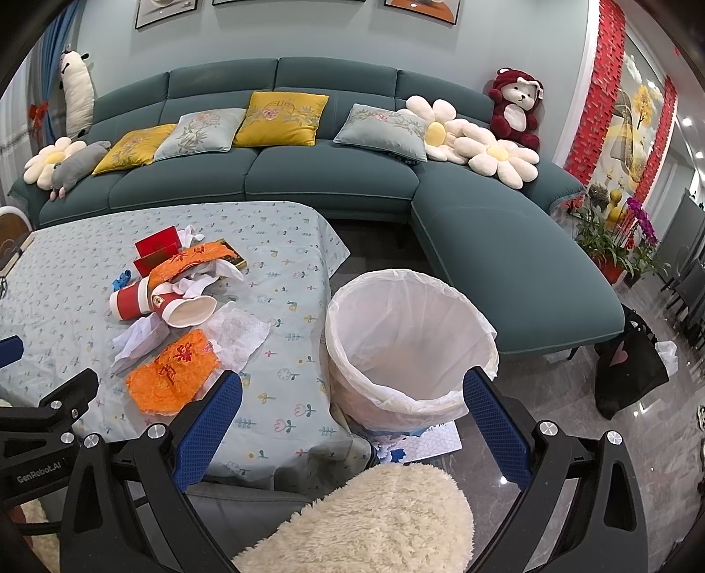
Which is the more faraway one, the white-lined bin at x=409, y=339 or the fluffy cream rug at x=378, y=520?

white-lined bin

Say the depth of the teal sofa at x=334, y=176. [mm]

1009

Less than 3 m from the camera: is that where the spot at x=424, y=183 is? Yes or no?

Yes

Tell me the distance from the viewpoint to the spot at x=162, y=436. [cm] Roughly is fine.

6

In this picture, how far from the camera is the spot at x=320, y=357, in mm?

346

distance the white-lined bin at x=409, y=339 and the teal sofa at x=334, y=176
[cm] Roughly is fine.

74

